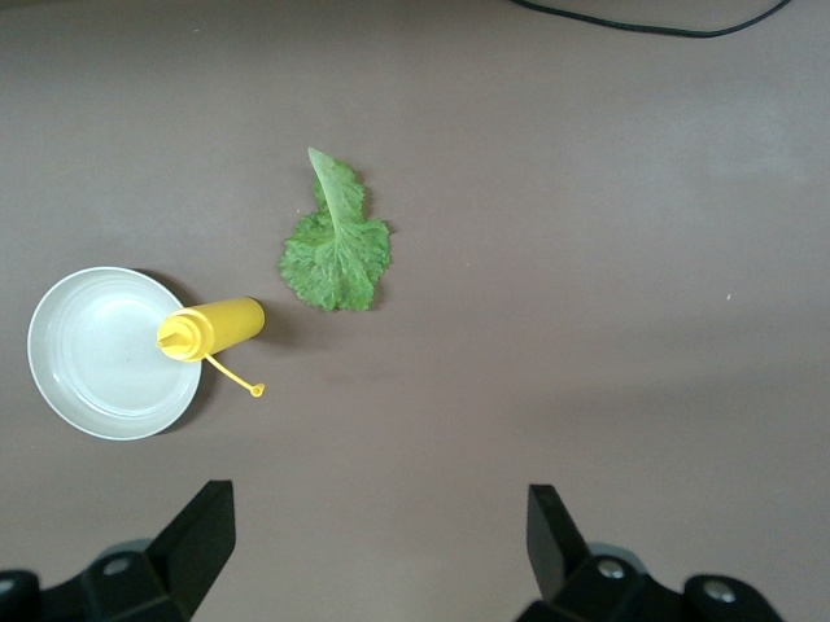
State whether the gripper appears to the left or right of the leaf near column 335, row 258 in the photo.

Right.

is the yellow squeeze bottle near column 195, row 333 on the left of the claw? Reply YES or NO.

YES.

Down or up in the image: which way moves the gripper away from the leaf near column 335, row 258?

Down.

